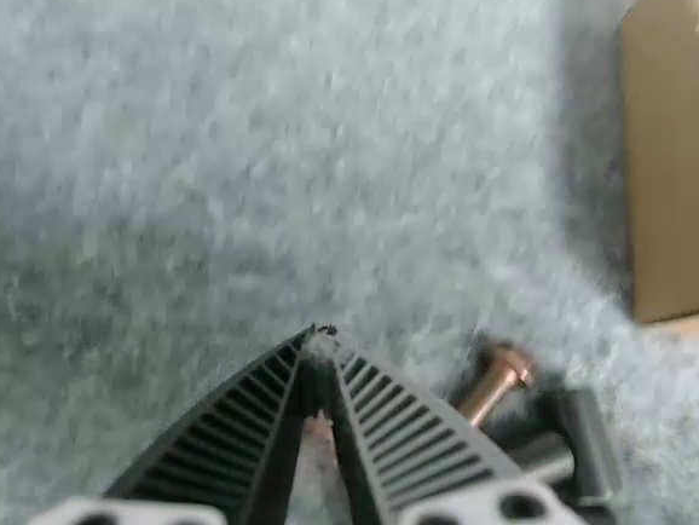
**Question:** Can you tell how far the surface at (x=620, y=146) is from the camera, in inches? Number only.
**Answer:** 9.2

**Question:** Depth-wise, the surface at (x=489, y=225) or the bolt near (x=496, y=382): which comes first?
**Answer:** bolt near (x=496, y=382)

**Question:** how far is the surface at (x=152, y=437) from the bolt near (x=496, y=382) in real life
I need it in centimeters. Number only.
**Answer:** 10.8

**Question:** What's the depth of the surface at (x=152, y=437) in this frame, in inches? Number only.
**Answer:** 6.4

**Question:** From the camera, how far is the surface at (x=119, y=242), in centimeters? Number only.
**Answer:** 17.8

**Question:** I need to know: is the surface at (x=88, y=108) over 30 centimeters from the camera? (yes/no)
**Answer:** No

